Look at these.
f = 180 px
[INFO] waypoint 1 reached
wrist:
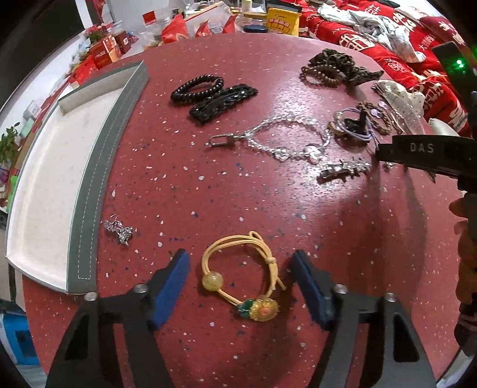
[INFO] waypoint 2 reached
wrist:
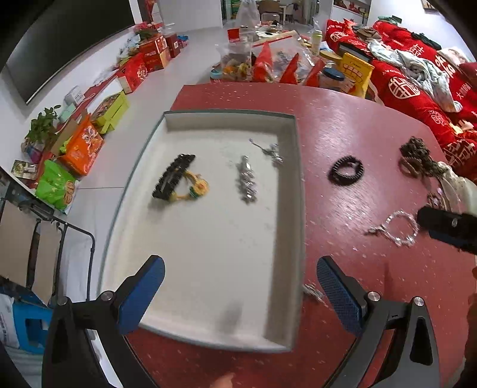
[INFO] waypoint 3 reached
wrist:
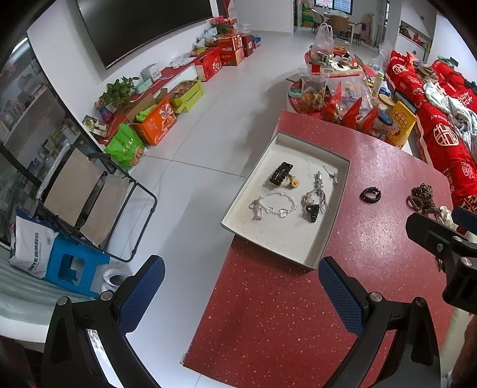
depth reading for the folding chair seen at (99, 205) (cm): 84.5
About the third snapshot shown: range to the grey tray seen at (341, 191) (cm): 37.9
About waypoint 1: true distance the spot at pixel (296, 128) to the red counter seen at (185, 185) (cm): 11.8
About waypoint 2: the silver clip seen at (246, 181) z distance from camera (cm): 22.6
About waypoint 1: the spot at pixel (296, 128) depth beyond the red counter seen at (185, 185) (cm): 2.3
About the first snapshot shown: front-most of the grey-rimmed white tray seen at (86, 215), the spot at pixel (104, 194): grey-rimmed white tray seen at (86, 215)
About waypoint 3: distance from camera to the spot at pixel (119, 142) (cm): 104.7
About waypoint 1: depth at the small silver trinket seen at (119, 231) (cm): 12.4
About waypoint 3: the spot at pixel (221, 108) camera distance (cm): 146.8
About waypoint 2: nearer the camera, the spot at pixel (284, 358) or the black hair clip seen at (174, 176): spot at pixel (284, 358)
